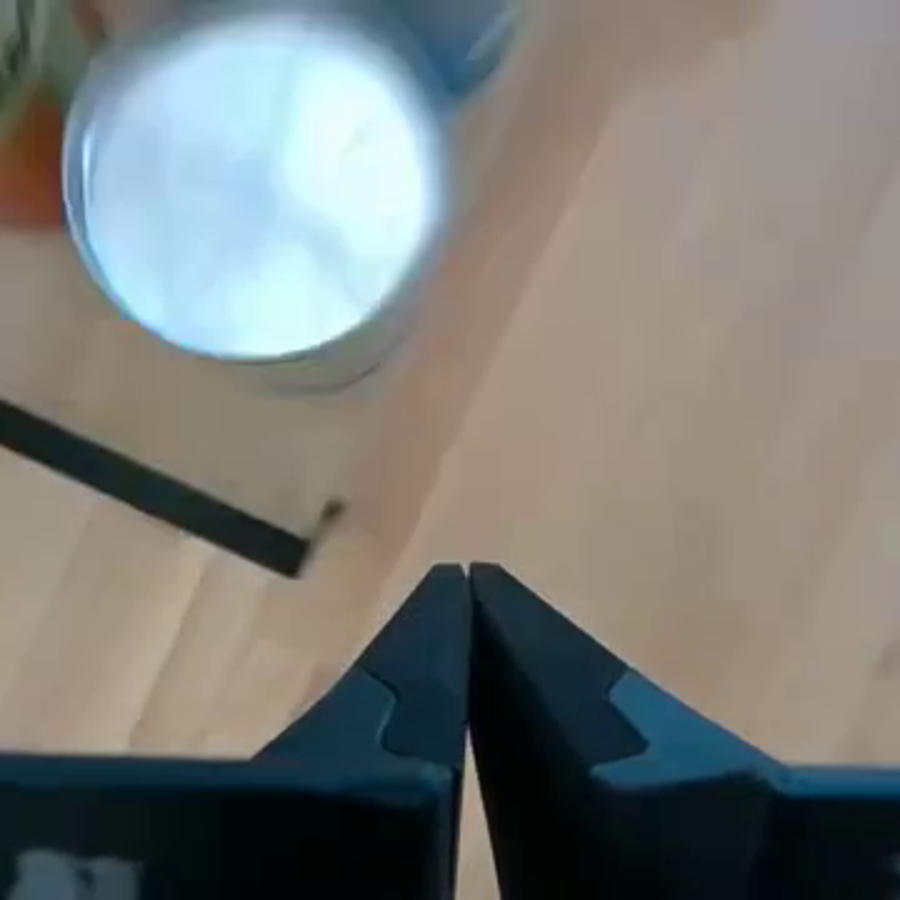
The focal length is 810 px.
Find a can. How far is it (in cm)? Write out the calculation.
Location: (256, 148)
Edge pixels: (72, 108), (437, 247)
Size in the image = sqrt((437 - 72)**2 + (247 - 108)**2) = 391 px
Actual size ~ 6.8 cm
Distance from the camera = focal length * actual size / size in the image = 810 * 6.8 / 391 = 14.1 cm
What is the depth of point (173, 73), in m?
0.139
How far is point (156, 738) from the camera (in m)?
0.390
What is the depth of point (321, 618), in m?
0.390
